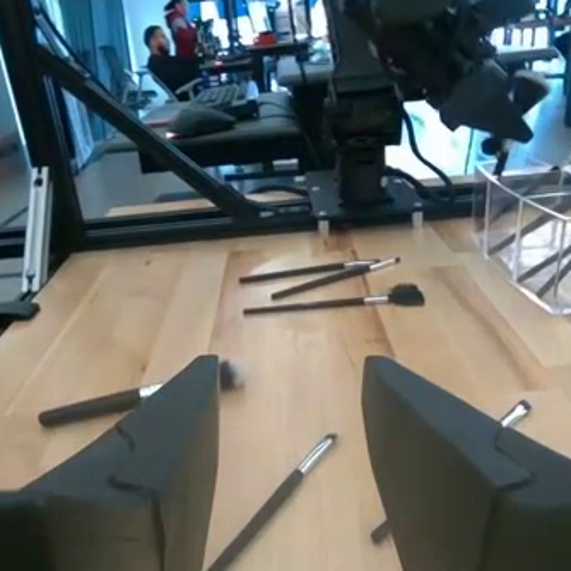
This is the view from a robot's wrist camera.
Left or right of the gripper: the silver ferrule @ (318,452)?
Right.
Under 0.1m from my fingertips to the black handle @ (284,493)? Write 1 for yes and 0 for no.
0
wrist camera vertical offset from the gripper's centerline to the silver ferrule @ (318,452)
Use m.
Down 0.144m.
Going 0.08m along the direction the fingers point: short of the silver ferrule @ (318,452) still? Write 1 for yes and 0 for no.
1
